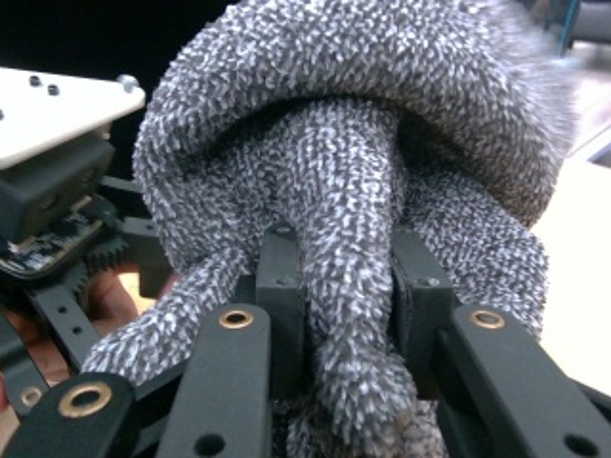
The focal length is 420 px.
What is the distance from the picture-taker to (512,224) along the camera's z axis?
9.7cm

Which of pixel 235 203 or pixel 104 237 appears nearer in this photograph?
pixel 235 203

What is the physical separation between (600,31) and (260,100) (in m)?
3.142

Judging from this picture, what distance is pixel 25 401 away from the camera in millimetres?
131

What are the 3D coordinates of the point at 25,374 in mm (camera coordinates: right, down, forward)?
(-93, 49, 137)

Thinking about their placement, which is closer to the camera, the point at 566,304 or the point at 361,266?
the point at 361,266

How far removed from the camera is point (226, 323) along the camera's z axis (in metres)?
0.067

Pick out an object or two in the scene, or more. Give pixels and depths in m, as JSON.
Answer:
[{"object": "grey knitted cloth", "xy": [348, 191], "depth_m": 0.080}]

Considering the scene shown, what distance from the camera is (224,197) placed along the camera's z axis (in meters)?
0.092

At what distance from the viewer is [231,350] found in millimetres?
61

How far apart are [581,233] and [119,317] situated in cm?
37.3

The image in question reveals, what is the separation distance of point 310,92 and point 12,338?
5.28 inches

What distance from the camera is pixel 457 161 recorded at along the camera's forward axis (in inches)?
3.85

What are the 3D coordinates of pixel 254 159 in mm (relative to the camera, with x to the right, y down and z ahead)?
(-11, -15, 90)

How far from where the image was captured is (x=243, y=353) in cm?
6.1

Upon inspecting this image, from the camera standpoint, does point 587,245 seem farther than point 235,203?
Yes

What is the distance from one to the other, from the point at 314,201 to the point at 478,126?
37 millimetres

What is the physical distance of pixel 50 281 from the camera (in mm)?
156
